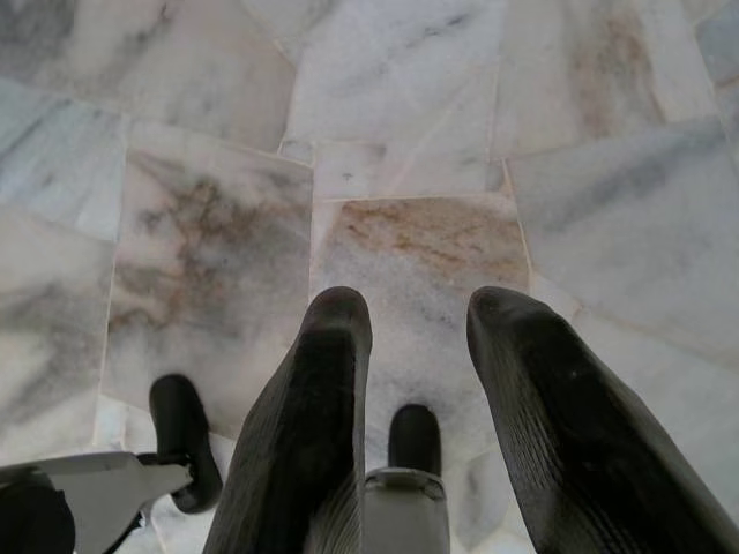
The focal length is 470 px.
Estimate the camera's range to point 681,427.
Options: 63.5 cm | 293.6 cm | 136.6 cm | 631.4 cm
63.5 cm
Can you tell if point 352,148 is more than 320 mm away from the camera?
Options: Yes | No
Yes
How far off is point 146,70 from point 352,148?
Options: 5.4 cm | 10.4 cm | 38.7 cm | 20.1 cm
38.7 cm
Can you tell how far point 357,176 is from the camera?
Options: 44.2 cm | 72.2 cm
72.2 cm
